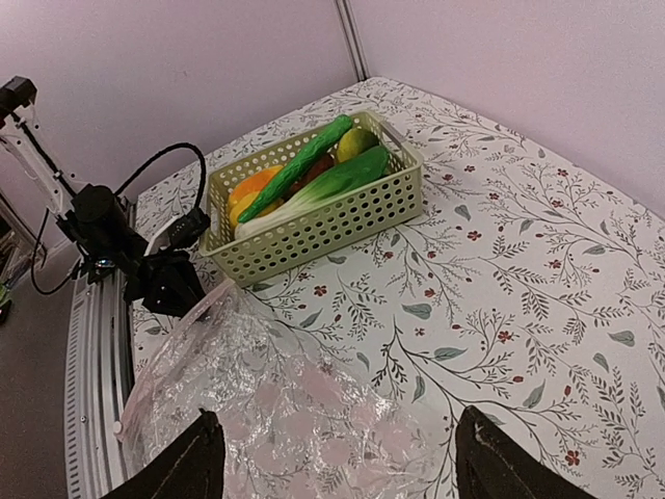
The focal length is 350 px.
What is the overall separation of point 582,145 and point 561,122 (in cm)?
4.9

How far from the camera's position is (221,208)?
1.772 feet

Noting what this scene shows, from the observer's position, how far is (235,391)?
0.356 metres

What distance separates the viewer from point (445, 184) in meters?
0.496

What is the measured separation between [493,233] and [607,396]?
23.6 centimetres

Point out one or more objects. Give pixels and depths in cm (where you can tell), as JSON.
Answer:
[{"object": "long ridged cucumber", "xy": [301, 166], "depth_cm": 49.1}, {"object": "basket", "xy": [333, 224], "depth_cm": 43.0}, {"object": "white-stemmed bok choy", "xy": [333, 187]}]

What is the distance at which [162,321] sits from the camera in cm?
45.9

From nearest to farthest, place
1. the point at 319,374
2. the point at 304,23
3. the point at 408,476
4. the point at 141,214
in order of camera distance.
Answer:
the point at 408,476 → the point at 319,374 → the point at 141,214 → the point at 304,23

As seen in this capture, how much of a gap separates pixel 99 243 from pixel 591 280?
597mm

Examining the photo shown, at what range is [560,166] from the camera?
1.489 feet

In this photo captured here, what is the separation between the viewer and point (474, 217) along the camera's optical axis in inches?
17.10

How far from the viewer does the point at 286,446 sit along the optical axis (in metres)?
0.300

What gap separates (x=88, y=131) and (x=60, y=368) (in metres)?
0.555

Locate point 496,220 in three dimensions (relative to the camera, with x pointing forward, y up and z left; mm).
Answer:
(420, 34, -207)

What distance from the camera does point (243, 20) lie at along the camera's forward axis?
2.351 ft

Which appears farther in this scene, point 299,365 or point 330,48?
point 330,48

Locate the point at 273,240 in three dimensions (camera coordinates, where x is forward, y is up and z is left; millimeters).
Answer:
(421, 8, 72)

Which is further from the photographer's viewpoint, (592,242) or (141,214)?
(141,214)
